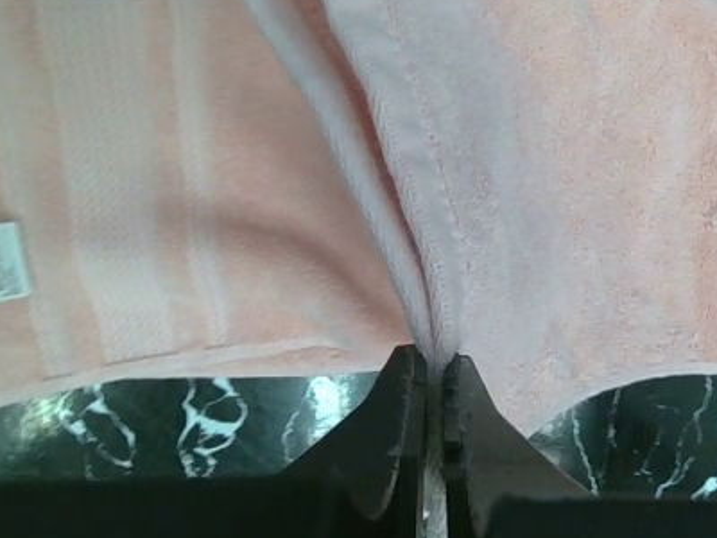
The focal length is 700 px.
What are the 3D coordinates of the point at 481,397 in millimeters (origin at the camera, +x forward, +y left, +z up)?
(113, -20, -21)

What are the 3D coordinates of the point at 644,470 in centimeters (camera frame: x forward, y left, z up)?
(37.2, -16.0, -11.3)

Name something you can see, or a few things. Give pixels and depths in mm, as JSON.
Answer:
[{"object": "towel", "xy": [588, 153], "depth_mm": 293}]

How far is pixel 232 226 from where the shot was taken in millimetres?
285

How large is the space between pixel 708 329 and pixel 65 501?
1.157 feet

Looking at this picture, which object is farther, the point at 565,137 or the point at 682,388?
the point at 682,388

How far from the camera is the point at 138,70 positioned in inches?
10.56

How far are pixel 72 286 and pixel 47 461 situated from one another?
8.0 centimetres

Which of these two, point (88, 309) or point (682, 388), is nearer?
point (88, 309)

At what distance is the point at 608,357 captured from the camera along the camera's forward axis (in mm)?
324

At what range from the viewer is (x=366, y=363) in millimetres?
311

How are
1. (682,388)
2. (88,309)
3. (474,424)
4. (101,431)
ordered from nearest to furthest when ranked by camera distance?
(474,424) → (88,309) → (101,431) → (682,388)

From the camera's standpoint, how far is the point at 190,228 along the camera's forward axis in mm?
282

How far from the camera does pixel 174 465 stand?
1.045ft

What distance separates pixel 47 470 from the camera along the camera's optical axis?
12.12 inches

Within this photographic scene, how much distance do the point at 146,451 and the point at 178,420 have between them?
0.019 metres

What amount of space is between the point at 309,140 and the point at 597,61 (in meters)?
0.124

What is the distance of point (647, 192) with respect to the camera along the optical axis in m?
0.307
